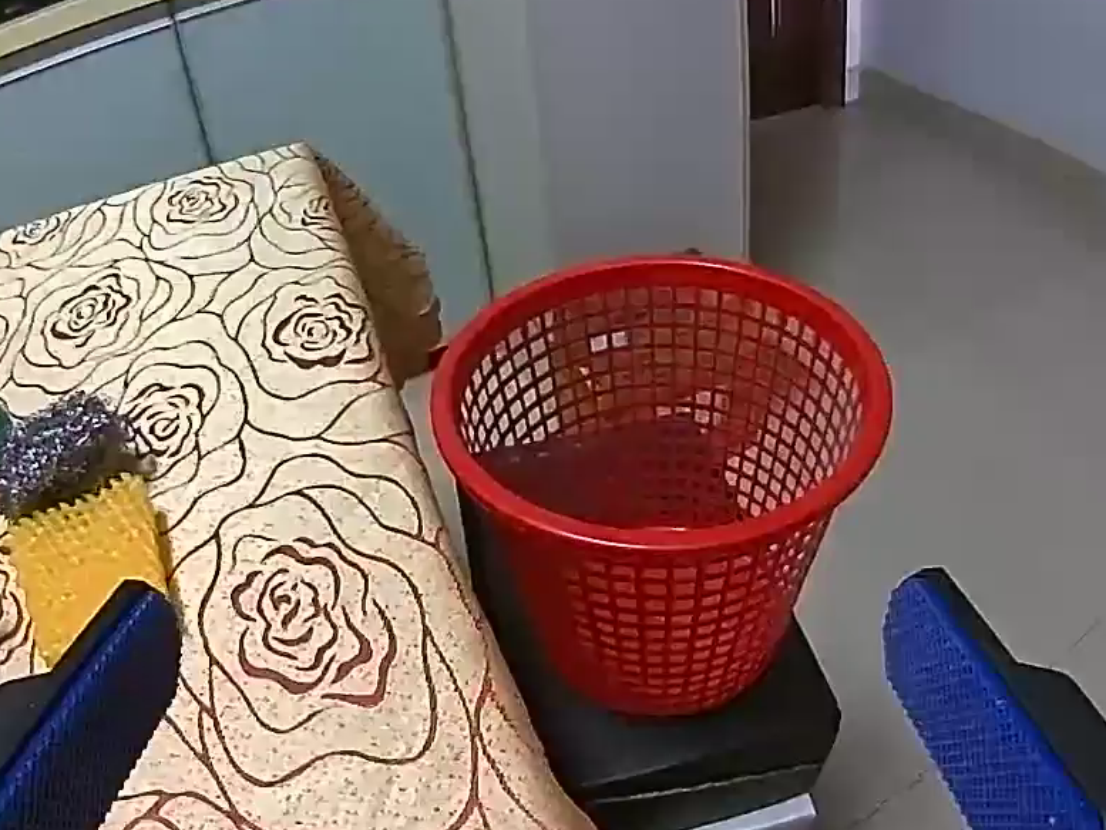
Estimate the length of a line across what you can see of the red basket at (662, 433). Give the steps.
Real span ≈ 19.0 cm
Opposite edges: (444, 360), (814, 554)
Span in pixels = √((814 - 444)² + (554 - 360)²) = 418 px
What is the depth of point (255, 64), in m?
1.12
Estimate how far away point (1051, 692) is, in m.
0.08
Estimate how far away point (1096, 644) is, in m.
0.91
